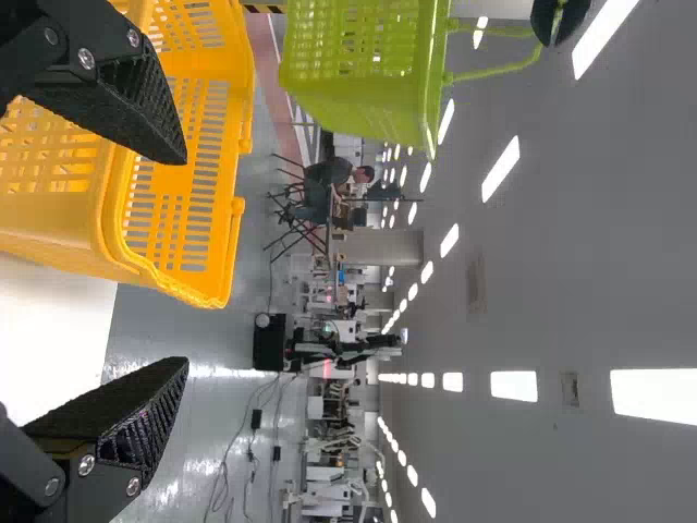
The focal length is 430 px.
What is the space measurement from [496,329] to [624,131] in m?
2.742

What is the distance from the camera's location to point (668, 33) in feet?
7.940

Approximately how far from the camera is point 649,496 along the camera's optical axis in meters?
2.412

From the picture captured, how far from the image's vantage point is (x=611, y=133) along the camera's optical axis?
2.915 meters

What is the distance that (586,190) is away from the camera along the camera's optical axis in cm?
320.3

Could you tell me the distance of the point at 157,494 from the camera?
2340 millimetres

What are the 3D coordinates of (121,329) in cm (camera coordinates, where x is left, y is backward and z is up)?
(104.5, -192.2, -31.9)

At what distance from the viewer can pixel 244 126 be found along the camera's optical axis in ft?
1.826

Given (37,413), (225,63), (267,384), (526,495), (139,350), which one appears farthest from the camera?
(267,384)

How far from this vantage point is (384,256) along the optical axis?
8205mm

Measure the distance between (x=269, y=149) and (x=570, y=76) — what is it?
3.120 metres

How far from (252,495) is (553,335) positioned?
3.478 metres

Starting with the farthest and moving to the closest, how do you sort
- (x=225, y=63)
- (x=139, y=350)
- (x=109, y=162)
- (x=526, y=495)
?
(x=526, y=495)
(x=139, y=350)
(x=225, y=63)
(x=109, y=162)

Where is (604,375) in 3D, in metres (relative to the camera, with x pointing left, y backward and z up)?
(-1.696, -2.870, -0.787)

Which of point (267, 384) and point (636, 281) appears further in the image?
point (267, 384)

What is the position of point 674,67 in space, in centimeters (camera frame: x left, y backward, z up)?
(-178.3, -236.2, 106.9)

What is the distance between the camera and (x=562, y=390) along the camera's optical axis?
3.409 meters

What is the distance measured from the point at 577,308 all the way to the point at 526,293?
0.937 metres

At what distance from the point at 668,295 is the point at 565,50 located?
2329mm

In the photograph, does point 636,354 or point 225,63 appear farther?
point 636,354

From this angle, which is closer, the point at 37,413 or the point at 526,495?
the point at 37,413

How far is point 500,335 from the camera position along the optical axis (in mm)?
4829

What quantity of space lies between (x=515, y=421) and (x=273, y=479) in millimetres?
3391
